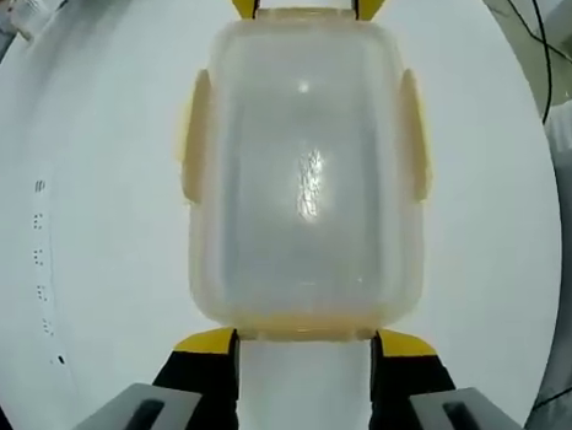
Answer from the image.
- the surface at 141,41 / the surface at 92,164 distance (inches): 5.9
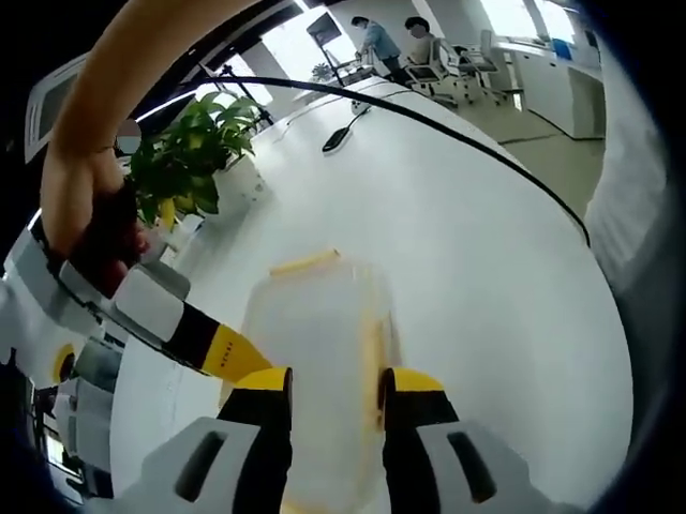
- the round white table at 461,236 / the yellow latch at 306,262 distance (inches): 7.3
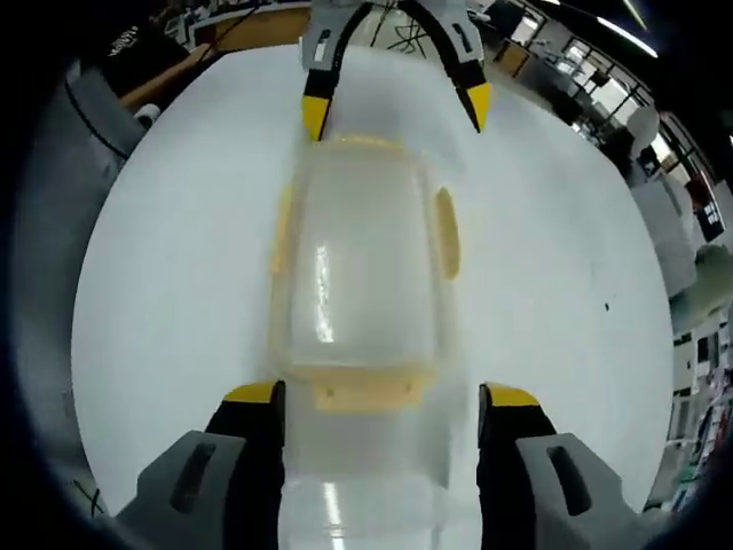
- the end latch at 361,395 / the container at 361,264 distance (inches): 3.1
